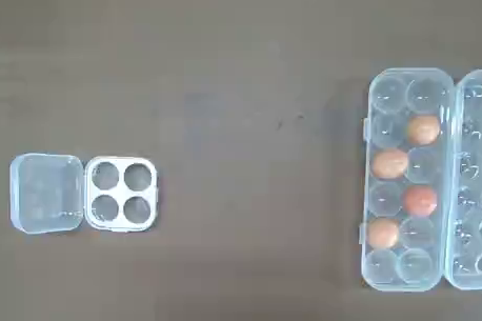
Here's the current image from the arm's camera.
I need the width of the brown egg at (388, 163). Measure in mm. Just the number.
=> 44
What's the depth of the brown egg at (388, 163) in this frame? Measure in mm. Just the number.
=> 539
